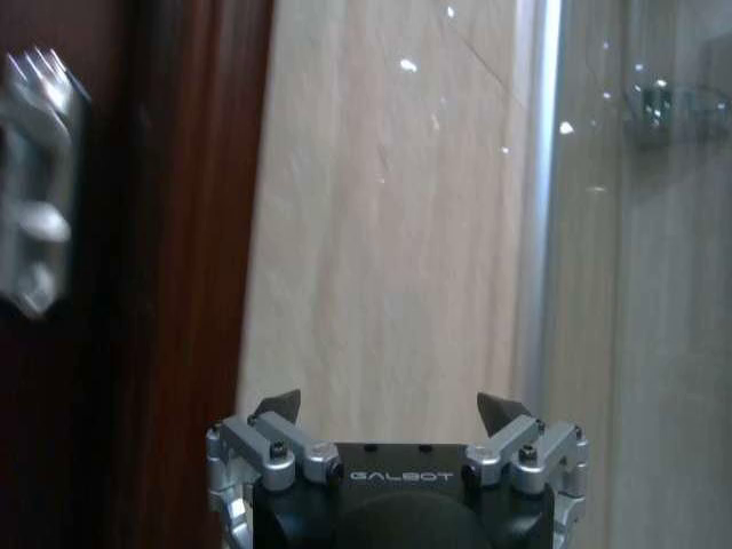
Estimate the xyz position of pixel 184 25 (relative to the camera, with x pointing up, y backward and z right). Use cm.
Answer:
(14.6, -28.7, -14.3)

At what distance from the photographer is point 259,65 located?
30.1 centimetres

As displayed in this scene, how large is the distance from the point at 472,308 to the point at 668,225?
0.295 m

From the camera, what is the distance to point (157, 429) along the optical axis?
10.87 inches

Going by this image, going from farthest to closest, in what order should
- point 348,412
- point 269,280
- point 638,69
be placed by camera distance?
point 638,69, point 348,412, point 269,280

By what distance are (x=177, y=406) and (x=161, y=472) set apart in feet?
0.125

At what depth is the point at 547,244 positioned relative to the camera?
0.649m

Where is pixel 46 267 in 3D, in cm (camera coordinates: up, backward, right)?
(0.7, -30.3, -26.4)

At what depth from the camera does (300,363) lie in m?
0.355

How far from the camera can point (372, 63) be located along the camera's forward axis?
1.315ft

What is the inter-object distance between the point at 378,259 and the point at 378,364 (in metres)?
0.089

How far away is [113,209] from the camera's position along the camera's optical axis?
0.333 m

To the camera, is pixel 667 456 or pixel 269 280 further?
pixel 667 456

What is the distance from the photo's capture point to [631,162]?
0.582 m

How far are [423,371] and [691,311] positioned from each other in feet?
1.239

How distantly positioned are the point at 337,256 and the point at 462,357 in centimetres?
25.2

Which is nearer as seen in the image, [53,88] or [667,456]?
[53,88]

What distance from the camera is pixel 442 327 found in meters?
0.505

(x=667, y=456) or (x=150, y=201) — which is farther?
(x=667, y=456)

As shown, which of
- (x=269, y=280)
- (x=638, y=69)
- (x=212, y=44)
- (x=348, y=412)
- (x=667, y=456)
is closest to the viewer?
(x=212, y=44)

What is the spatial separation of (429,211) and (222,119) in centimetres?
26.6

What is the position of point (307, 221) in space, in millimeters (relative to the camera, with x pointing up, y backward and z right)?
(41, -354, -60)

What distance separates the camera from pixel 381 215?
0.418m
